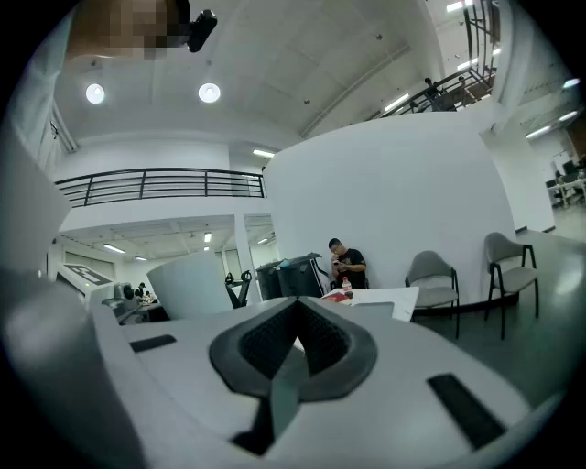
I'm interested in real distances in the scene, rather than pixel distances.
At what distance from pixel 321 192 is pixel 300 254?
1.259m

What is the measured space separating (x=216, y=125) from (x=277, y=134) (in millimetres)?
2196

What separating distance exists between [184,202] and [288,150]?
8.325 feet

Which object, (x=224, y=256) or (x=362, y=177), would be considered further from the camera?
(x=224, y=256)

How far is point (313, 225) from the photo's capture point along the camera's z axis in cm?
240.6

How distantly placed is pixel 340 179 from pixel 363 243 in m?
0.980

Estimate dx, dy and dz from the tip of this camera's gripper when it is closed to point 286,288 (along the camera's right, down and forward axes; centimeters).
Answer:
(-12.6, 72.7, 178.5)

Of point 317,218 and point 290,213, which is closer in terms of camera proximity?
point 317,218

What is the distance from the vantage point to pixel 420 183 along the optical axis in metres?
1.124

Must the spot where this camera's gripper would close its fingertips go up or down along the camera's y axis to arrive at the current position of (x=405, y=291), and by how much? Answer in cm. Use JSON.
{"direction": "down", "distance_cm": 30.6}

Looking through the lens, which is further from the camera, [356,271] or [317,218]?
[317,218]

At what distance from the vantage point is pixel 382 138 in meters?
1.340

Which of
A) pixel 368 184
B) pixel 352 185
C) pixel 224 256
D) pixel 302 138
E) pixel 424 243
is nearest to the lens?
pixel 424 243

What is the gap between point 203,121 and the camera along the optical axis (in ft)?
10.037

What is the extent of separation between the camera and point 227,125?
346.8 centimetres

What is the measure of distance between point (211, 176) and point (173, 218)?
1437mm

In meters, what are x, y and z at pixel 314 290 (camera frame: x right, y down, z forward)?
(0.263, 0.794, 1.820)

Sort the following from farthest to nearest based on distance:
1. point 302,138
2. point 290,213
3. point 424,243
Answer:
point 302,138 → point 290,213 → point 424,243

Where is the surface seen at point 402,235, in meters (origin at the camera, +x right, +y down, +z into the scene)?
(1.219, 0.028, 1.349)

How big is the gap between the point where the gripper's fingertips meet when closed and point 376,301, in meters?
0.862

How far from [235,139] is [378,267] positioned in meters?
4.930

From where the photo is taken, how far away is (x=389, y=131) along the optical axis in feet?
4.098

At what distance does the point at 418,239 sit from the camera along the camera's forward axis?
121.0 centimetres

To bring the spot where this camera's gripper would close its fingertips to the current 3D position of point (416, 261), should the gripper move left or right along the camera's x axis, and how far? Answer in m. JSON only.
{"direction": "right", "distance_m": 1.299}

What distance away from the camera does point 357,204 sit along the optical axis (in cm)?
174.8

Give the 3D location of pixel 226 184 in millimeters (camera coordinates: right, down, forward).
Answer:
(-1736, -1233, 3176)

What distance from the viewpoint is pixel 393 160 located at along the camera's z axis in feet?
4.289
